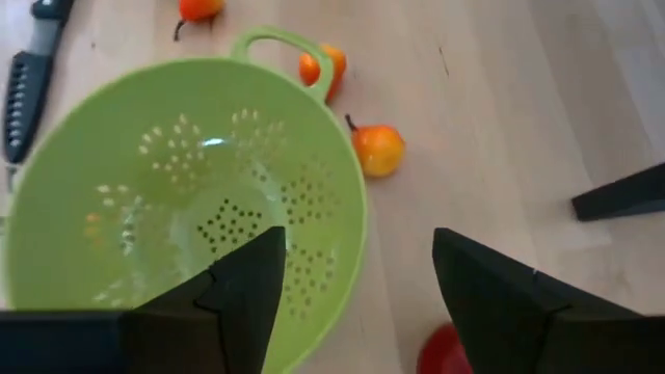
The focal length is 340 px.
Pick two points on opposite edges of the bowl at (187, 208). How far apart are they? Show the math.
Real size ~ 14.6 cm
Edge pixels: (44, 142), (366, 226)
Size in pixels = sqrt((366 - 44)**2 + (226 - 142)**2) = 333 px
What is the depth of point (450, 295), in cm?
9.4
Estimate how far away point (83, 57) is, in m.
0.243
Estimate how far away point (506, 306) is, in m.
0.069
